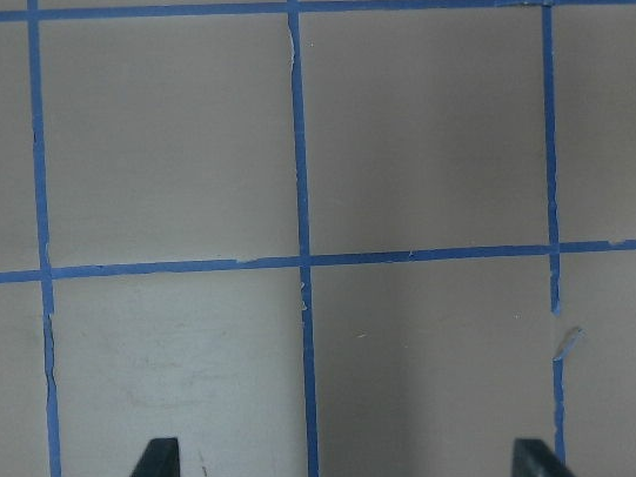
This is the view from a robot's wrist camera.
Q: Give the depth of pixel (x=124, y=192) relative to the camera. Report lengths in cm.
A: 50 centimeters.
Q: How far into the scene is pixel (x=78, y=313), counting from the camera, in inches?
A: 20 inches.
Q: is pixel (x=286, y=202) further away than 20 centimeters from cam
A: Yes.
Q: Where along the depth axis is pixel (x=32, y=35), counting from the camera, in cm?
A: 50 centimeters.
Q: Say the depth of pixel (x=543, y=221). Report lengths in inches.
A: 21 inches.
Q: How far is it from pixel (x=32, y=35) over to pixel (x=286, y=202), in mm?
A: 279 millimeters.
